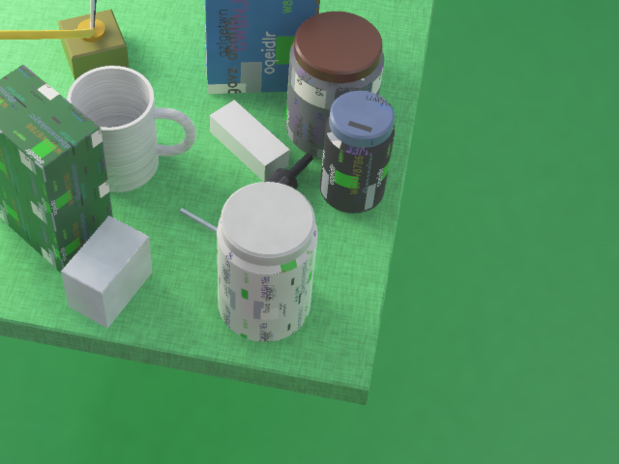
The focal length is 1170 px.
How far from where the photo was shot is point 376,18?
1225 millimetres

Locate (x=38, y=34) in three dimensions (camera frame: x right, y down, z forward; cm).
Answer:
(-23.7, -17.3, 101.8)

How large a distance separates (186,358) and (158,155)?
204mm

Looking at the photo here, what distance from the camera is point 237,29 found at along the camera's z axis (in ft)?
3.55

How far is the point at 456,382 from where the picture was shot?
5.707 ft

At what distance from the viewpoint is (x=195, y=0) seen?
1.23 metres

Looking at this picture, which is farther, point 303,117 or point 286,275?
point 303,117

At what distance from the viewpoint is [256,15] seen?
1071mm

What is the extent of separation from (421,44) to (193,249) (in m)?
0.34

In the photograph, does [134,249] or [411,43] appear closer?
[134,249]

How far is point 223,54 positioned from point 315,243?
271mm

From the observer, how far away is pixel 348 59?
102.3 centimetres

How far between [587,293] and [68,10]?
99.0 cm

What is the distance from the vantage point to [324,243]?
3.460 ft

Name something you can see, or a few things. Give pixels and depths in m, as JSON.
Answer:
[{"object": "box", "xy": [41, 163], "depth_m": 0.897}, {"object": "jar", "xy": [357, 152], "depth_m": 1.000}]

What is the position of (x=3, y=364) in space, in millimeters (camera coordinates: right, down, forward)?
(-450, 196, 1713)

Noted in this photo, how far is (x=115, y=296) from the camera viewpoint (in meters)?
0.97

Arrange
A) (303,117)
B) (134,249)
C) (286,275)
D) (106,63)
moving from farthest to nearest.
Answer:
(106,63)
(303,117)
(134,249)
(286,275)
